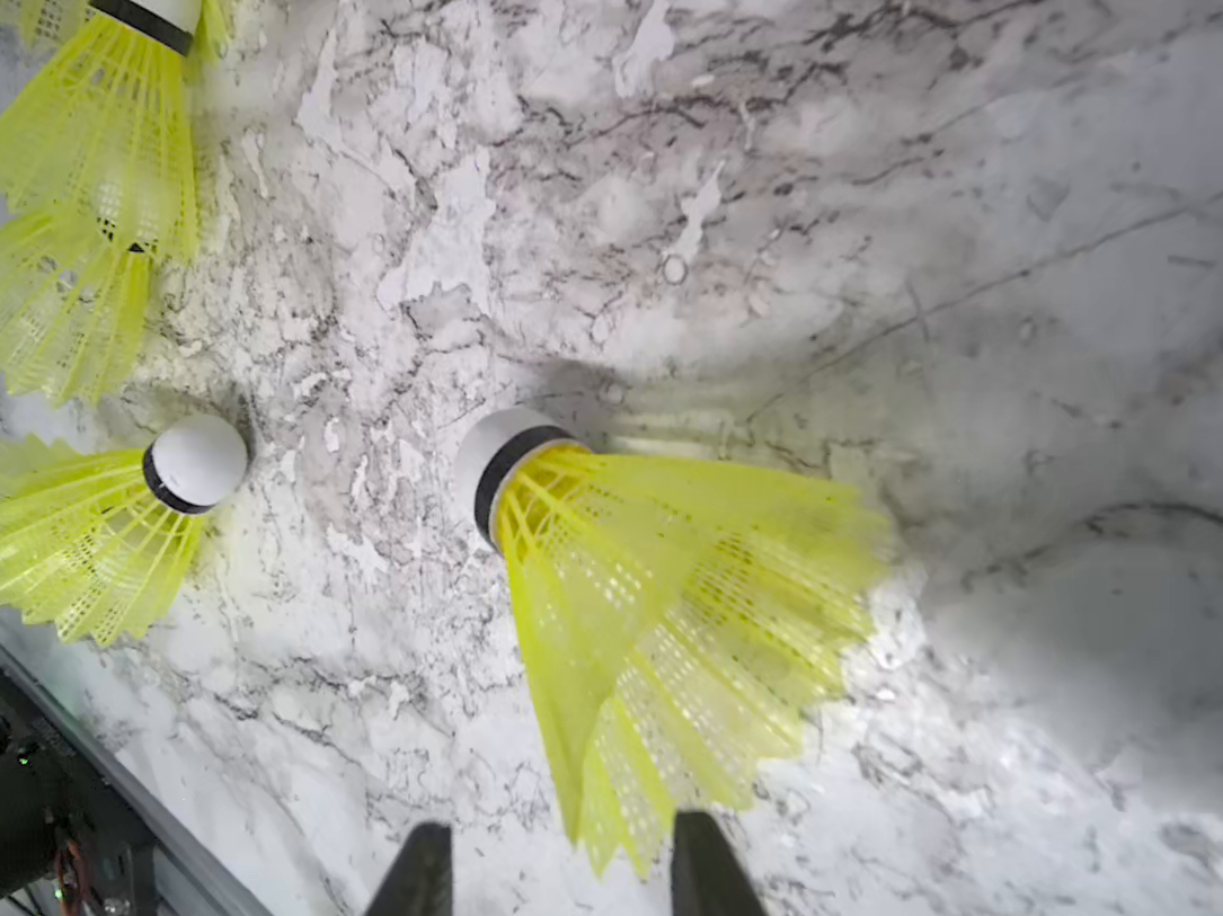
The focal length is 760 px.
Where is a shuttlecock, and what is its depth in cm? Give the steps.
Pixel: (76, 533)
Endpoints: (85, 455), (108, 643)
Size in the image = √((108 - 85)² + (643 - 455)²) = 189 px
Actual size ≈ 6.0 cm
Distance from the camera = focal length × actual size / size in the image = 760 × 6.0 / 189 = 24.1 cm
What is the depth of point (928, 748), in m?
0.13
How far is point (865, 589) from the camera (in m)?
0.13
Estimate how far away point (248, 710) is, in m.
0.27
